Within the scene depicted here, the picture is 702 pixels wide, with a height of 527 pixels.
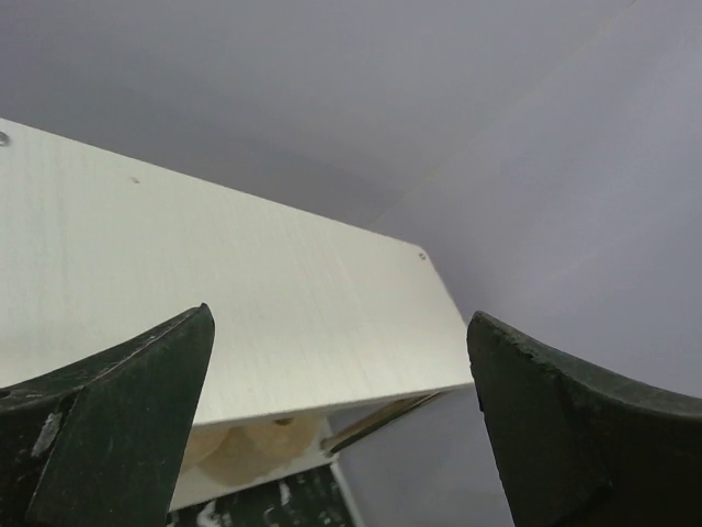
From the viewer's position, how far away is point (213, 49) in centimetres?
37.5

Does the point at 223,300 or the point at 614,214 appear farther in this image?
the point at 614,214

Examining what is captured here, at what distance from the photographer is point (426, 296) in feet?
1.663

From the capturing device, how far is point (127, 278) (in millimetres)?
243

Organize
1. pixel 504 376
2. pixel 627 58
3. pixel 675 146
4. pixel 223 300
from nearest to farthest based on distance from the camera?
pixel 504 376 → pixel 223 300 → pixel 675 146 → pixel 627 58

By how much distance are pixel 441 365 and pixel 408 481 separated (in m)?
0.345

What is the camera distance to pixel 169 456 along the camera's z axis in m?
0.115

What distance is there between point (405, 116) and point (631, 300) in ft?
1.169

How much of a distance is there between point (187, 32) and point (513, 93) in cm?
45.0

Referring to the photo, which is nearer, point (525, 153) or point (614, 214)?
point (614, 214)

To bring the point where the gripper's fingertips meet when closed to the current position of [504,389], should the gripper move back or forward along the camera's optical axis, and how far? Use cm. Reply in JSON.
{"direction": "back", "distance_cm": 3.4}

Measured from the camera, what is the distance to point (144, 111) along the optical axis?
39.6cm

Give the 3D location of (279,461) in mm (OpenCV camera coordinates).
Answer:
(-69, 210, 460)

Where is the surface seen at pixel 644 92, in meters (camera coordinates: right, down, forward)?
(0.365, -0.210, 0.514)

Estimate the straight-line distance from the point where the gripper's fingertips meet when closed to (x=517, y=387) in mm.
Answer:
63

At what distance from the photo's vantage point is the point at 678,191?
1.579 ft

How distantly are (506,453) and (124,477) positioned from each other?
0.306 ft

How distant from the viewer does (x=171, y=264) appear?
271 mm

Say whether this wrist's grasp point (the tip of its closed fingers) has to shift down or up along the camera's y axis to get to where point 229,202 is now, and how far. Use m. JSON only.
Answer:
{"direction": "up", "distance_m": 0.071}

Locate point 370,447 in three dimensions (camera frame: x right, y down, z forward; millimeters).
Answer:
(46, 308, 728)

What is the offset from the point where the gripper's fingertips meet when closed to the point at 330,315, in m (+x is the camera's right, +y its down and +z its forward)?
(-0.008, 0.022, 0.207)

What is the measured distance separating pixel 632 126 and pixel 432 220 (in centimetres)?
28.6

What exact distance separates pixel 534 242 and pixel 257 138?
389 millimetres

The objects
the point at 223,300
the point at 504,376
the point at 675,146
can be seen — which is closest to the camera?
the point at 504,376

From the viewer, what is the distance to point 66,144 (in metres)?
0.270

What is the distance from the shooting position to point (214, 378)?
0.244m

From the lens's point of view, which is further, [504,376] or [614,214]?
[614,214]
